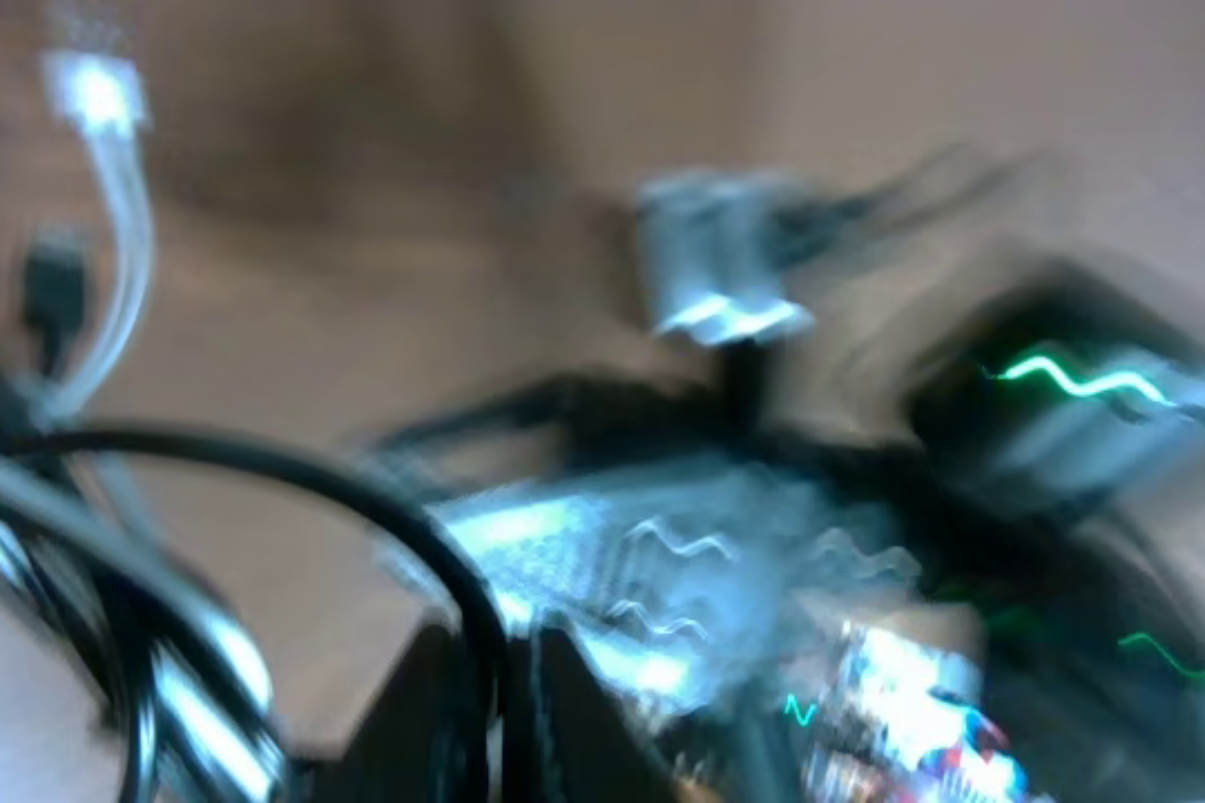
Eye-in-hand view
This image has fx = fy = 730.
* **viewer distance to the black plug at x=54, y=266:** 23.0 centimeters
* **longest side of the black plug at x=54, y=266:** 4.5 centimeters
